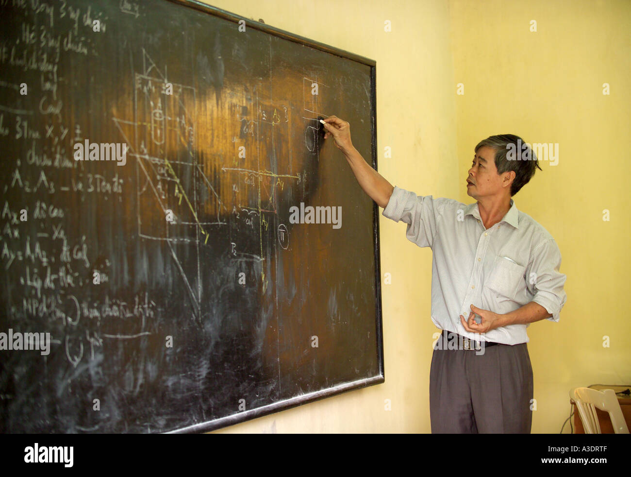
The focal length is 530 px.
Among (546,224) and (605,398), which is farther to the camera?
(546,224)

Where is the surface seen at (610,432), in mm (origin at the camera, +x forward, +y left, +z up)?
(2857, -1604, -1055)

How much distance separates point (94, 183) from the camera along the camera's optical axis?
66.6 inches

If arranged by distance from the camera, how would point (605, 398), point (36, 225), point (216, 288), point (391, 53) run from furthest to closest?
point (391, 53) > point (605, 398) > point (216, 288) > point (36, 225)

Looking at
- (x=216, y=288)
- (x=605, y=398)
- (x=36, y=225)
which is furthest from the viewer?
(x=605, y=398)

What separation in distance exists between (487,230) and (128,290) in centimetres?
151

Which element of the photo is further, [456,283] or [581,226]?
[581,226]

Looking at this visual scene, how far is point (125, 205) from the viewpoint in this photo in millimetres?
1752

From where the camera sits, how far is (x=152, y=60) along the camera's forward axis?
1.84 metres

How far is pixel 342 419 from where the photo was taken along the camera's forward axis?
257 cm

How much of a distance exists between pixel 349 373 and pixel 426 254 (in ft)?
3.34

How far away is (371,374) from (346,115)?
1.31 metres

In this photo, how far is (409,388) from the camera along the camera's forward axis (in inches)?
119

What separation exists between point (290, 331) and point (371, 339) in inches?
23.2

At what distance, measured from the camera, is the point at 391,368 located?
290cm

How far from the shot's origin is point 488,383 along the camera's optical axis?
7.13 feet

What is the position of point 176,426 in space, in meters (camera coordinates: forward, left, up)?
(1.83, 0.48, -0.66)

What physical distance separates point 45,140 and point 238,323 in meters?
0.94

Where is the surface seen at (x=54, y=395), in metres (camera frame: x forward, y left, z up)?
(1.58, 0.79, -0.47)

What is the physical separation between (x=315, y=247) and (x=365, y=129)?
725 millimetres

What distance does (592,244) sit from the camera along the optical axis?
3361 millimetres

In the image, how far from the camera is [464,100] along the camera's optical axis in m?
3.64

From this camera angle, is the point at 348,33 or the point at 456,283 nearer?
the point at 456,283
